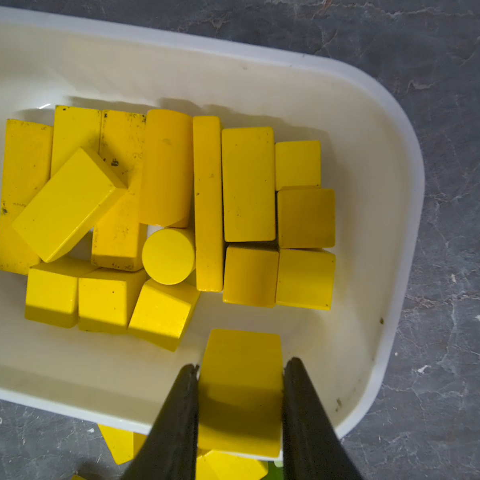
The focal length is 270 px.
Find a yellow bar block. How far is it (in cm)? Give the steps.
Pixel: (242, 364)
Opposite edges: (198, 391), (282, 394)
Span in pixels = √((282 - 198)² + (394 - 391)²) = 84 px
Physical span ≈ 2.6 cm
Depth = focal length · physical span / span in pixels = 270 · 2.6 / 84 = 8.4 cm
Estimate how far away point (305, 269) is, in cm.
14.8
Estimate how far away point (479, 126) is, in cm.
16.9
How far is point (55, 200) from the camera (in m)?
0.154
